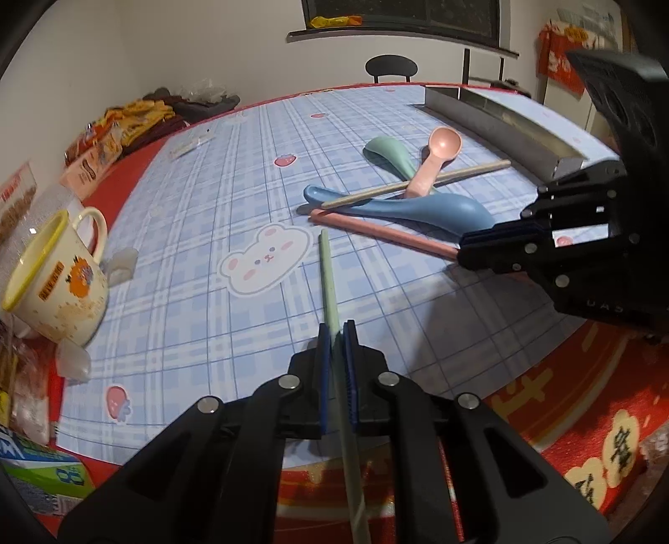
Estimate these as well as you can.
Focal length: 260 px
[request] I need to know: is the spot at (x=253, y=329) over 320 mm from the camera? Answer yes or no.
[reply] No
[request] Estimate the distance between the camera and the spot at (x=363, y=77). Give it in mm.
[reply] 1075 mm
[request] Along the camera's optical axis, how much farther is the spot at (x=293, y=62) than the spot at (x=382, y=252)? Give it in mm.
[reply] 766 mm
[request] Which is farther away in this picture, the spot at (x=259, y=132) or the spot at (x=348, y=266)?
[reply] The spot at (x=259, y=132)
